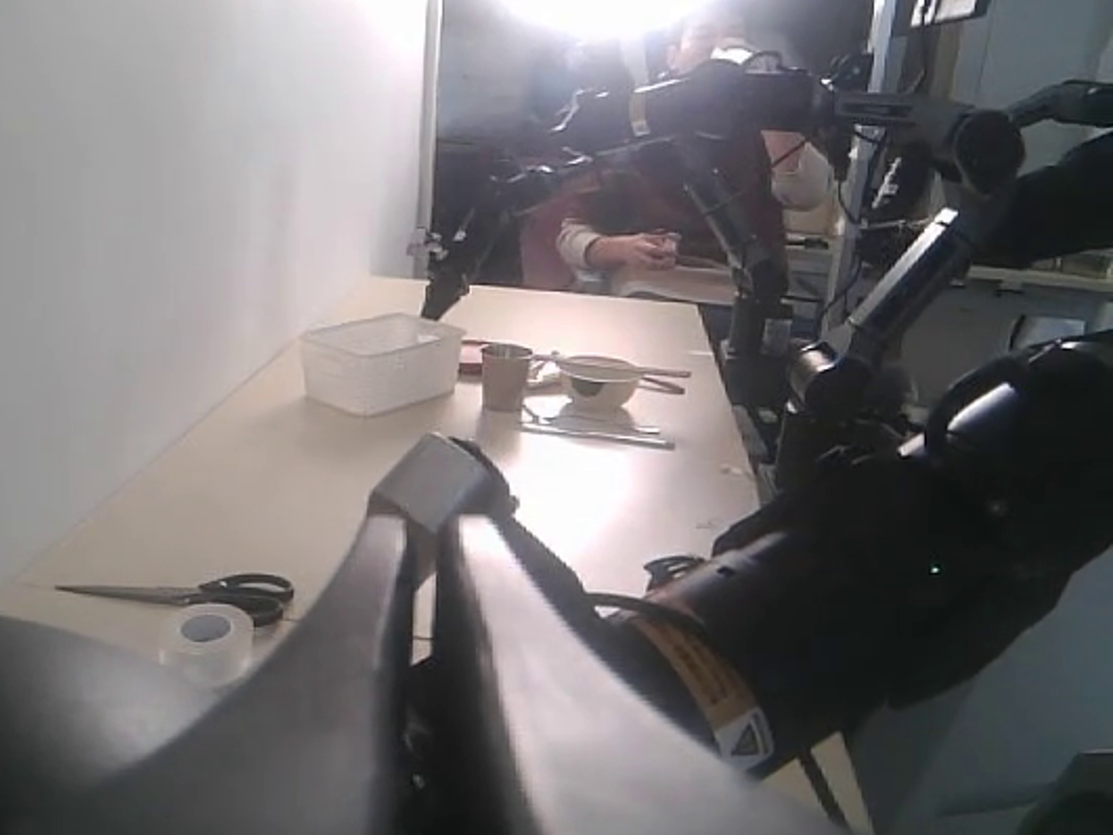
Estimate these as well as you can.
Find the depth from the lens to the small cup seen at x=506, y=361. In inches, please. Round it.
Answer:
It's about 48in away.
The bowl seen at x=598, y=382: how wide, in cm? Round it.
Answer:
Probably around 9cm.
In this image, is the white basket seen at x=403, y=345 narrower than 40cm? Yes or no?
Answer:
Yes.
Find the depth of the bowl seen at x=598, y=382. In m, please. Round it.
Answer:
The depth is 1.23m.
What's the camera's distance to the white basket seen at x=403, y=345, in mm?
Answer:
Depth: 1267mm.
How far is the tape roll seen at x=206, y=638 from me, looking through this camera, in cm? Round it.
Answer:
It's 73cm away.
